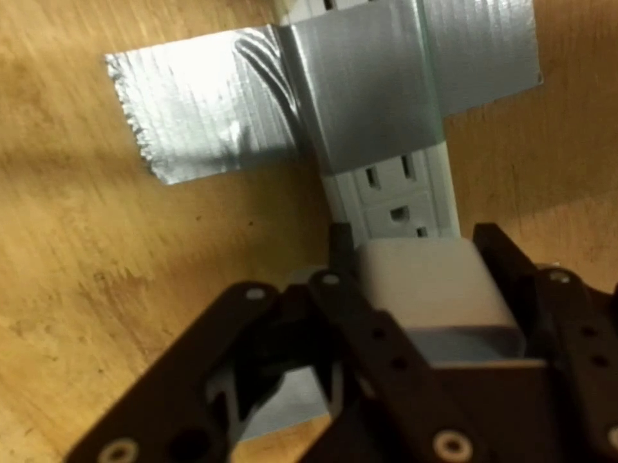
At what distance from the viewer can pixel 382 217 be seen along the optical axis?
16.9 centimetres

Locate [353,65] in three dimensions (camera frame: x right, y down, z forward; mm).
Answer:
(14, -52, 146)

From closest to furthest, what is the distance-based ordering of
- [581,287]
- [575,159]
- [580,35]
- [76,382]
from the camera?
[581,287], [580,35], [575,159], [76,382]

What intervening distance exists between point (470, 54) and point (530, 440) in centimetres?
14.4

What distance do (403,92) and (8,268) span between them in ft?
0.540

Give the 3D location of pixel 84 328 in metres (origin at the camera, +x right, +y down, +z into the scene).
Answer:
(-0.095, 0.041, 0.208)

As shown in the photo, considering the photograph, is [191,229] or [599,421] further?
[191,229]

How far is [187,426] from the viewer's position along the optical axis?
8.1cm

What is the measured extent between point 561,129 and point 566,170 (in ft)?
0.064

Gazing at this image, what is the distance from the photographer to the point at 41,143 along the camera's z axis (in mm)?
174

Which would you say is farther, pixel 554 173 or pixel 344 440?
pixel 554 173

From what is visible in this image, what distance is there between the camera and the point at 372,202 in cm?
16.6

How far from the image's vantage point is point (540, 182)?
20.1 centimetres

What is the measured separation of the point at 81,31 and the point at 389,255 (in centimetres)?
12.5

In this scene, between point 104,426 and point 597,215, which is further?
point 597,215

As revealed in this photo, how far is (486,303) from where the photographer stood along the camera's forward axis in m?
0.132

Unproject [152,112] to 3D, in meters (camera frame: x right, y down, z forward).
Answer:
(-0.055, -0.043, 0.173)

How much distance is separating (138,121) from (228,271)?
0.069 metres

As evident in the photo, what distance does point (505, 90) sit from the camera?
18.2 centimetres

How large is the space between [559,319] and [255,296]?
0.224 feet

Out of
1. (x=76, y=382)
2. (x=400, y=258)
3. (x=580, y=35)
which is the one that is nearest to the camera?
(x=400, y=258)

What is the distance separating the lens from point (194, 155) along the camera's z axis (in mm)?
181

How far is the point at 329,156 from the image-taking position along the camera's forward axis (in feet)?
0.517
